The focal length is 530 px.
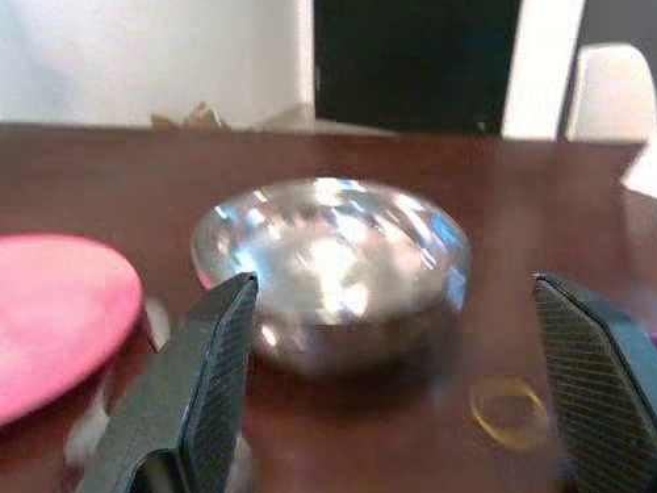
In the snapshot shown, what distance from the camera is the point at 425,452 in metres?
0.259

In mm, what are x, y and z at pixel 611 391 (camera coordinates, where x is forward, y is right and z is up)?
(77, 41, -21)

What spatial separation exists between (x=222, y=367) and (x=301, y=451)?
0.193 meters

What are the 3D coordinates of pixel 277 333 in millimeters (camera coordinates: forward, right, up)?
(277, -26, -44)

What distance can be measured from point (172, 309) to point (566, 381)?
0.308 metres

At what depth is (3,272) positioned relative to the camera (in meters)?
0.389

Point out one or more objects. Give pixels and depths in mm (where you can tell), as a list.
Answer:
- steel bowl (330, 255): 353 mm
- rubber band (507, 410)

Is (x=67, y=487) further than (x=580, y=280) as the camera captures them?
No

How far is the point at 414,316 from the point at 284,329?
0.222ft

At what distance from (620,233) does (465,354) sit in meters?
0.255

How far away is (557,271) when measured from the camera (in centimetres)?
39.9

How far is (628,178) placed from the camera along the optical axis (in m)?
0.573

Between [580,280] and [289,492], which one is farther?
[580,280]

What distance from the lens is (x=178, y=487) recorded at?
0.068 meters

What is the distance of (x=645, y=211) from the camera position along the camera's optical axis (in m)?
0.522

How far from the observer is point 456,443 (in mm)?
264

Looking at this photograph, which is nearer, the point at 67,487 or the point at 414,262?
the point at 67,487

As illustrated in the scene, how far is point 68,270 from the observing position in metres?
0.390
